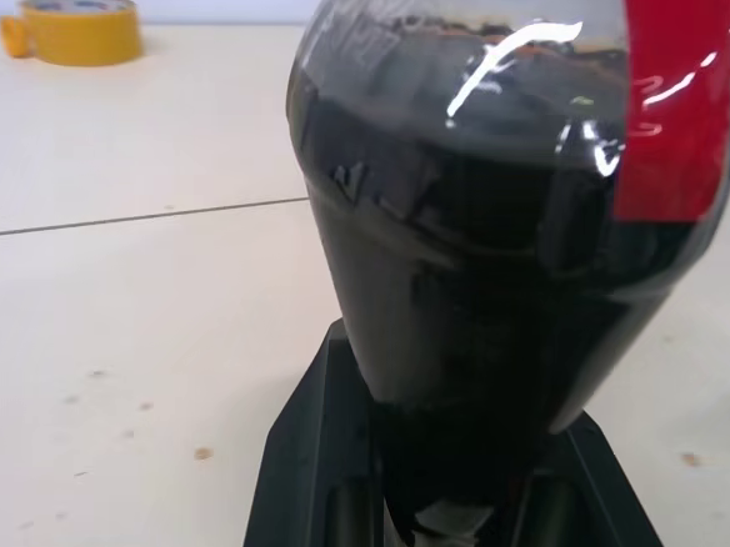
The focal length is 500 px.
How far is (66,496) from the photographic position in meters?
0.130

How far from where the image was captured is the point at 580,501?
0.202 feet

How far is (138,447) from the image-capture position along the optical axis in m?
0.143

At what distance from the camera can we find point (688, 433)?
16.2 cm

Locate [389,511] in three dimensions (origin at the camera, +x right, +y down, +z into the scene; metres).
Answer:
(0.003, 0.034, 0.070)

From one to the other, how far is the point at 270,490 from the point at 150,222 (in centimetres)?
20.1

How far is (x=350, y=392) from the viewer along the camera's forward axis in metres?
0.067

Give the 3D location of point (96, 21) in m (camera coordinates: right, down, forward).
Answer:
(-0.212, -0.200, 0.390)

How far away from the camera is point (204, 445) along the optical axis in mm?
146

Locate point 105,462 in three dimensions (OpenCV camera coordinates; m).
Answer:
(-0.073, 0.054, 0.139)

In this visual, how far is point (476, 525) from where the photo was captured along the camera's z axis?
0.067 m

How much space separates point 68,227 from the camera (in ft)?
0.734

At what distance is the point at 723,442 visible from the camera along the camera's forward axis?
16.0cm

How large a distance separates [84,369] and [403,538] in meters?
0.136
